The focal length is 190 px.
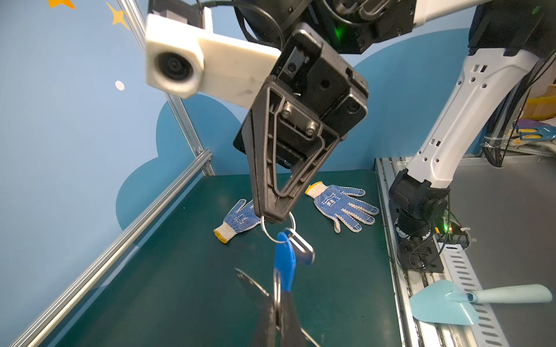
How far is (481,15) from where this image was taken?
24.6 cm

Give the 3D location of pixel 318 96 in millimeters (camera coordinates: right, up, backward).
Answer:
(30, 60, -130)

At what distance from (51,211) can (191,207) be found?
1.134 ft

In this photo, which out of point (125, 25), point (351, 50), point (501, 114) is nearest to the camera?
point (351, 50)

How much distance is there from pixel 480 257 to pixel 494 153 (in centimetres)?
36.4

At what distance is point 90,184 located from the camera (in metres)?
0.519

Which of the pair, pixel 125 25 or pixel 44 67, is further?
pixel 125 25

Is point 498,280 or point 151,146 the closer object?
point 498,280

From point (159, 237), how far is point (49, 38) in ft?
1.703

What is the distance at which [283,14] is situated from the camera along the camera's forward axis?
160mm

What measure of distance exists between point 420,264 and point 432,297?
0.060 m

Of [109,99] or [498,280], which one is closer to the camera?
[498,280]

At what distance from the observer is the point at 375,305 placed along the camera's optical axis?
14.59 inches

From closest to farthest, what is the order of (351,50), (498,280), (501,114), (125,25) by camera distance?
(351,50) → (498,280) → (501,114) → (125,25)

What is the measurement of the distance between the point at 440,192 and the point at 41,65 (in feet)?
2.797

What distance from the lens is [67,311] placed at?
0.440m

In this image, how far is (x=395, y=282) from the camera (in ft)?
1.299

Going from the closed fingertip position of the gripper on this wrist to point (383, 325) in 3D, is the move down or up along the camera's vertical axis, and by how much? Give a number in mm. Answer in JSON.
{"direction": "down", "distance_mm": 168}

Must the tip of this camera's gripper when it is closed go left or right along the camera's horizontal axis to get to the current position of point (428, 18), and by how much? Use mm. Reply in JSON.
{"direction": "right", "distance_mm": 143}

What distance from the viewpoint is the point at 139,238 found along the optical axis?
24.34 inches

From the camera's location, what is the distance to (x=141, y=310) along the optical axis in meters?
0.462

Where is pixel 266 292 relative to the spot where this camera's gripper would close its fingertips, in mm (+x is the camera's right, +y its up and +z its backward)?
(-14, -152, -334)

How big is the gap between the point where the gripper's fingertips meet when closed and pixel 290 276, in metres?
0.016

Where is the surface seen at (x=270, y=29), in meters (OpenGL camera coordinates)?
(-0.003, 0.130, -0.165)

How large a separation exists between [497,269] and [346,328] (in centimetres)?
31.4

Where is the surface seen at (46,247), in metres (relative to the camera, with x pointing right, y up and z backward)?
(-0.522, -0.112, -0.446)

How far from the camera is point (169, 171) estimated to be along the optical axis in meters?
0.739
